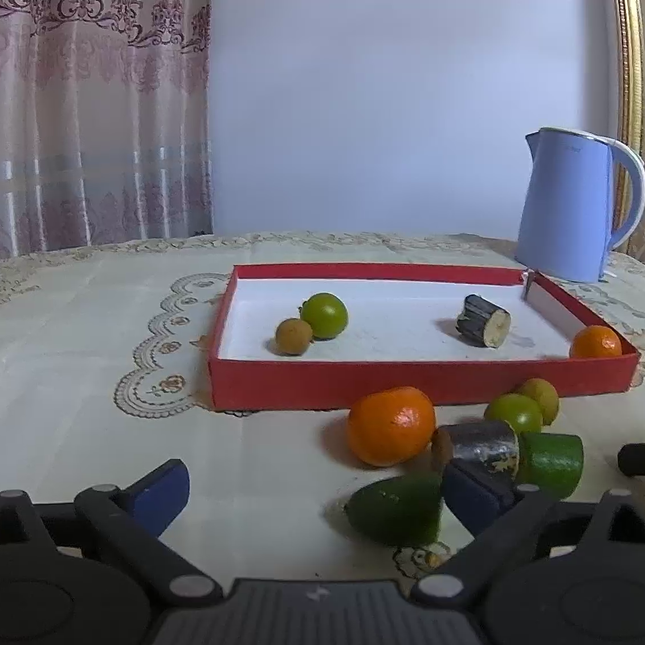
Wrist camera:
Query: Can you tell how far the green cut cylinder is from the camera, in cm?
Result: Looks like 17 centimeters.
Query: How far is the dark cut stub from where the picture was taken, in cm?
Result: That's 18 centimeters.
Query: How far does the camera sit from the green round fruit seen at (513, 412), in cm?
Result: Approximately 21 centimeters.
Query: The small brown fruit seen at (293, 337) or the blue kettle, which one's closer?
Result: It looks like the small brown fruit is nearer.
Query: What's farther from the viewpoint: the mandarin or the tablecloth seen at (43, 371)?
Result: The tablecloth is deeper.
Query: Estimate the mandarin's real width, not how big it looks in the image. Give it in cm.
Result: Something like 4 centimeters.
